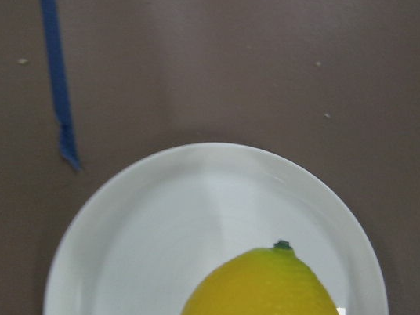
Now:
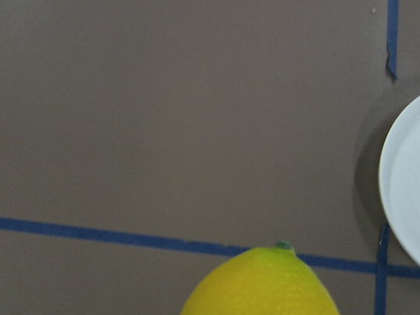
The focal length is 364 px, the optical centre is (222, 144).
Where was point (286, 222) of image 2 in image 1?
out of view
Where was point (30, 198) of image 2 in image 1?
out of view
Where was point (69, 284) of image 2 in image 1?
out of view
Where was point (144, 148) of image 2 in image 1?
out of view
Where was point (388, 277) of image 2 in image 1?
out of view
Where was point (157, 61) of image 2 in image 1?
out of view
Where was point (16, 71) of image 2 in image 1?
out of view
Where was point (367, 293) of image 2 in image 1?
out of view
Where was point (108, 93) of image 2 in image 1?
out of view
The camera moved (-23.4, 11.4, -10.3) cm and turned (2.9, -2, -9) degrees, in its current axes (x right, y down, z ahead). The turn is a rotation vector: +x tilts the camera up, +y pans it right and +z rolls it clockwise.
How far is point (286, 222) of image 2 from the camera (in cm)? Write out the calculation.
Match in image 1: out of view, so can't triangulate
Depth by eye ≈ 31.5 cm
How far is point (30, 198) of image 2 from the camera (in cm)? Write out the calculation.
Match in image 1: out of view, so can't triangulate
Depth by eye ≈ 31.0 cm
